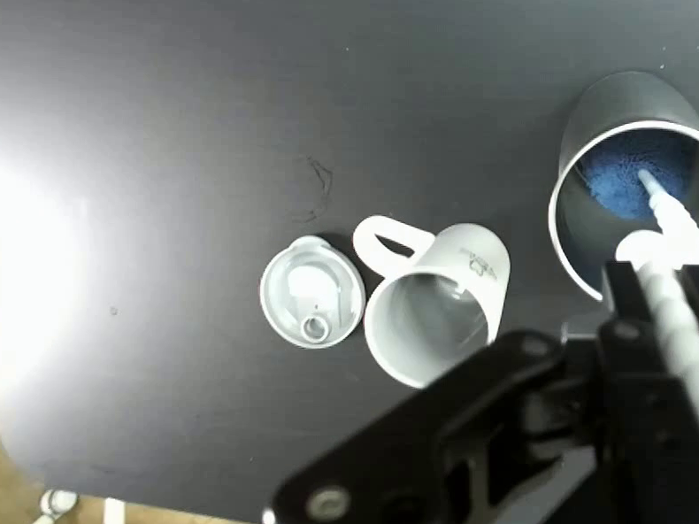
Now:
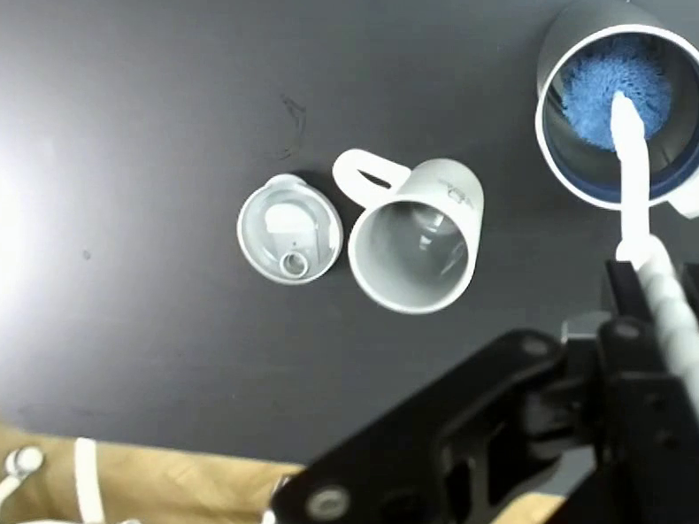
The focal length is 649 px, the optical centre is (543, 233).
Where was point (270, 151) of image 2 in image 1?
[295, 213]
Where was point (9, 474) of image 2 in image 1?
[43, 514]
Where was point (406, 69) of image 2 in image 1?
[433, 134]
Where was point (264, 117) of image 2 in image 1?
[291, 179]
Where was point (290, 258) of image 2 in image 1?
[311, 322]
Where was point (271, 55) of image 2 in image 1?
[300, 118]
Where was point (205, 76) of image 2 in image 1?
[235, 139]
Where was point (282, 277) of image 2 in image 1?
[302, 341]
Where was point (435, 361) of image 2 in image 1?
hidden
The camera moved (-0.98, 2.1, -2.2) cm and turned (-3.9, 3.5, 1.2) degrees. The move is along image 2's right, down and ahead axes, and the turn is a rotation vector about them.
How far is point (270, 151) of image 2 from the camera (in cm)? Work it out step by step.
Match in image 1: (295, 213)
Lens distortion: small
Without the rotation = (295, 213) rotated by (3.9, -3.5, -1.2) degrees = (246, 173)
Disparity in x = 246 - 270 = -24 px
Pixels from centre = 246 - 543 = -297 px
Depth = (focal length * move right - pixels from centre * move ahead) / disparity = (649 * (-0.98) - (-297) * (-2.2)) / (-24) = (-636.02 - 653.4) / (-24) = -1289.42 / (-24) = 53.7 cm
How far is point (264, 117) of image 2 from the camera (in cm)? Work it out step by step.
Match in image 1: (291, 179)
Lens distortion: small
Without the rotation = (291, 179) rotated by (3.9, -3.5, -1.2) degrees = (240, 138)
Disparity in x = 240 - 264 = -24 px
Pixels from centre = 240 - 543 = -303 px
Depth = (focal length * move right - pixels from centre * move ahead) / disparity = (649 * (-0.98) - (-303) * (-2.2)) / (-24) = (-636.02 - 666.6) / (-24) = -1302.62 / (-24) = 54.3 cm
